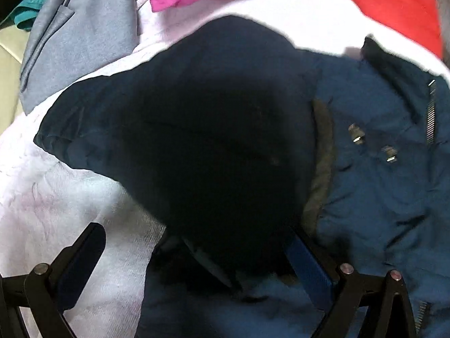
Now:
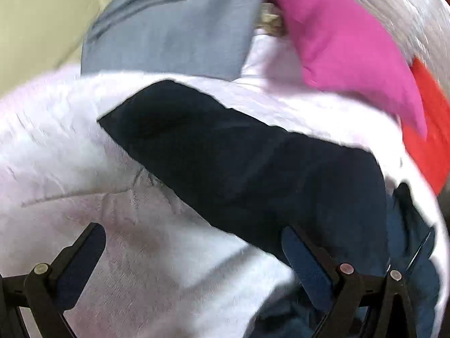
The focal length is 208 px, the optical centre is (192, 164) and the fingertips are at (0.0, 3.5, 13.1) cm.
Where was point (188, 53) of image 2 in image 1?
[84, 56]
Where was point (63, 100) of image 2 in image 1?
[18, 140]
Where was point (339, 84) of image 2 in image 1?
out of view
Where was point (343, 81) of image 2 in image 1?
out of view
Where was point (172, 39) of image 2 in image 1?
[69, 53]
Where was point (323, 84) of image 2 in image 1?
[175, 0]
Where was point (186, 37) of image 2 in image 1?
[78, 45]
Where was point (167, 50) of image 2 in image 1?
[69, 63]
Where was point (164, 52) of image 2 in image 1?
[68, 67]
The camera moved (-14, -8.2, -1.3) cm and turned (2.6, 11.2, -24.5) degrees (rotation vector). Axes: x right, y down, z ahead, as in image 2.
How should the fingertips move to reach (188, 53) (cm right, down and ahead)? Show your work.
Same point in image 1: (84, 56)
Lens distortion: too large to triangulate
Estimated depth ≈ 27.4 cm
Right of the camera ≈ -0.6 cm
Down from the camera ≈ -16.2 cm
Offset = (right, down, depth) - fingertips = (-0.6, -16.2, 27.4) - (0.0, 3.5, 13.1) = (-0.6, -19.7, 14.3) cm
Is that point where the fingertips would close? no
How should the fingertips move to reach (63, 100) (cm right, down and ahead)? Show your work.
Same point in image 1: (18, 140)
Lens distortion: too large to triangulate
Estimated depth ≈ 22.4 cm
Right of the camera ≈ -16.8 cm
Down from the camera ≈ -8.3 cm
Offset = (right, down, depth) - fingertips = (-16.8, -8.3, 22.4) - (0.0, 3.5, 13.1) = (-16.8, -11.8, 9.3) cm
Is that point where the fingertips would close? no
